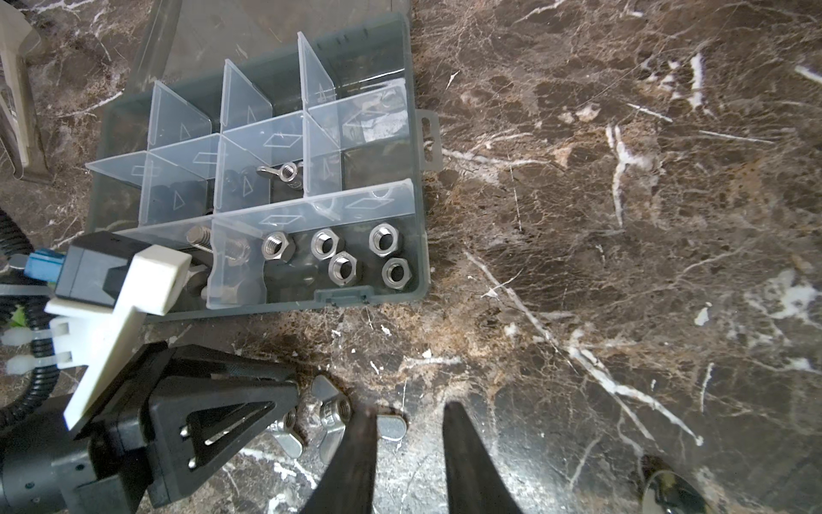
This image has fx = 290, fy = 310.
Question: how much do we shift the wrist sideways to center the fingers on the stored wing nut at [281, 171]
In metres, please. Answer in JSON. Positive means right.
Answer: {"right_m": -0.108}

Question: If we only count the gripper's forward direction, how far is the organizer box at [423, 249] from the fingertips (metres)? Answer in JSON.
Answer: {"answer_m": 0.099}

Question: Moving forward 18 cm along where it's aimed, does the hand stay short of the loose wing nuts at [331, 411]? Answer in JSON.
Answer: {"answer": false}

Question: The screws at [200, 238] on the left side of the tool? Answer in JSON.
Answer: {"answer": true}

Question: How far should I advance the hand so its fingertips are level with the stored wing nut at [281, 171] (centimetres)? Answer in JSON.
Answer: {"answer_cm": 19.1}

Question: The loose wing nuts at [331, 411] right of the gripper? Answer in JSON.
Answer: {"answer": false}

